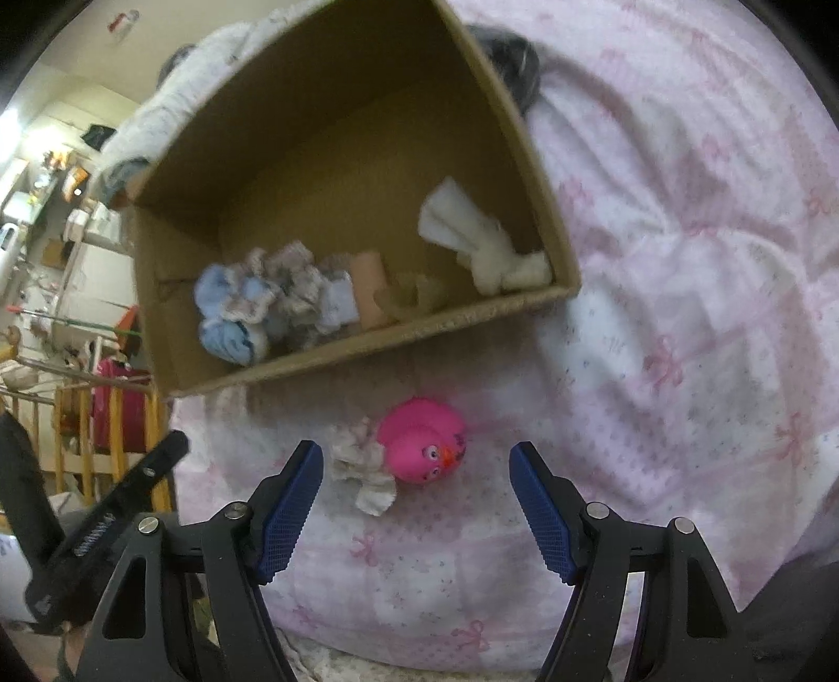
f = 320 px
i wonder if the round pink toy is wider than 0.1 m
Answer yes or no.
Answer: No.
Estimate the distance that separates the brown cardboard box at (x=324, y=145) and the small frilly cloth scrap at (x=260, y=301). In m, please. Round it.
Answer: The brown cardboard box at (x=324, y=145) and the small frilly cloth scrap at (x=260, y=301) are 0.13 m apart.
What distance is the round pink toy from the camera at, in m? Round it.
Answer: Relative to the camera, the round pink toy sits at a depth of 0.14 m.
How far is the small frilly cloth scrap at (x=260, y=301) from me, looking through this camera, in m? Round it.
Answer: The z-distance from the camera to the small frilly cloth scrap at (x=260, y=301) is 0.19 m.
